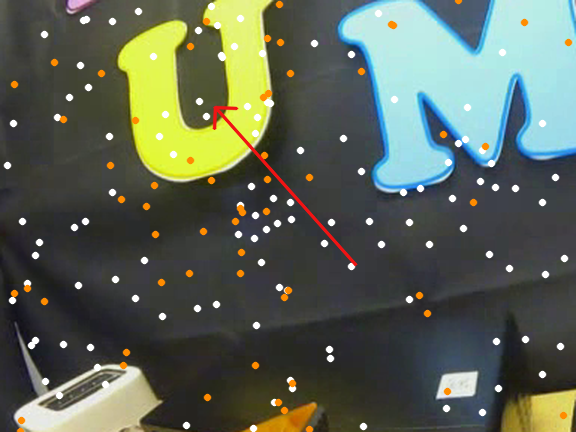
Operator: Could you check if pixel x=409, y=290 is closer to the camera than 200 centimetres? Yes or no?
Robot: yes
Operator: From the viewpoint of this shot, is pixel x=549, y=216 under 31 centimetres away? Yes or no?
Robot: no
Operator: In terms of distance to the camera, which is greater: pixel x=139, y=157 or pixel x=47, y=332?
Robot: pixel x=47, y=332
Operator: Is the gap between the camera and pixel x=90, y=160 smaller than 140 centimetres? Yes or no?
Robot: yes
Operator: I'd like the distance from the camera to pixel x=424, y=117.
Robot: approx. 58.2 centimetres
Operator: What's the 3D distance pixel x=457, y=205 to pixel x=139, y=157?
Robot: approx. 52.8 centimetres
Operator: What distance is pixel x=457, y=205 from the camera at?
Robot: approx. 57.5 centimetres
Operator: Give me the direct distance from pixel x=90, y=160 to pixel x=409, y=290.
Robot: approx. 62.5 centimetres
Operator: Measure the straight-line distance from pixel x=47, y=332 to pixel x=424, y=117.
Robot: approx. 90.6 centimetres
